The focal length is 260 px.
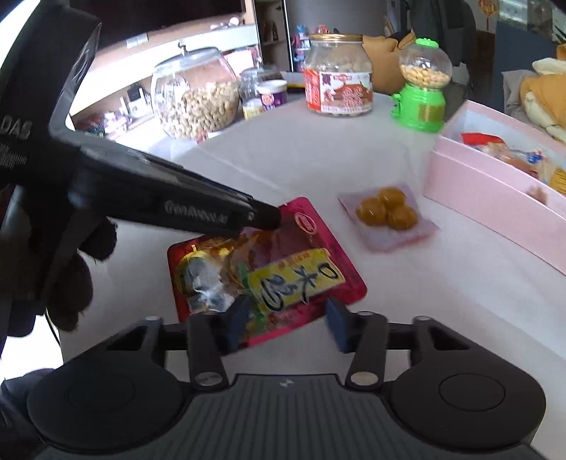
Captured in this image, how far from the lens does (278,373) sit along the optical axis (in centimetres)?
13.8

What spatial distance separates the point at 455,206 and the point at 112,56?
2113 mm

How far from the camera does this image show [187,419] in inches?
1.60

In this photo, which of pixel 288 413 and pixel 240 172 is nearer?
pixel 288 413

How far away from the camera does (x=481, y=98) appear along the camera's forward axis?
6.692ft

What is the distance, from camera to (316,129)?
363 mm

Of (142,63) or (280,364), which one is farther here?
(142,63)

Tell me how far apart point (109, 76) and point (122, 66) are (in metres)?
0.115

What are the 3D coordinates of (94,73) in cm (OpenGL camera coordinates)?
(-133.1, 113.7, -118.2)

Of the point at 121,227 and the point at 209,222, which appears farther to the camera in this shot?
the point at 121,227

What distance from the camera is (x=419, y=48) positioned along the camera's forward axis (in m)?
0.278

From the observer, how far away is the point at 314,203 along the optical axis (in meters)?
0.241

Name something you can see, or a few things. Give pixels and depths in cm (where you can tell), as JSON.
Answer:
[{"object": "labelled jar", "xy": [337, 76], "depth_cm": 34.3}, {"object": "red snack packet", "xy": [268, 268]}]

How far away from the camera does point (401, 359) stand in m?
0.130

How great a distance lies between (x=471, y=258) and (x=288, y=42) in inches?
112.63

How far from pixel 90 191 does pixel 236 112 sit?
2.467 feet

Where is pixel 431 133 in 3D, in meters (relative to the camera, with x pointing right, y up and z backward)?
(0.222, 0.160, -0.340)

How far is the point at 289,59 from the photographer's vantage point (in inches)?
92.18
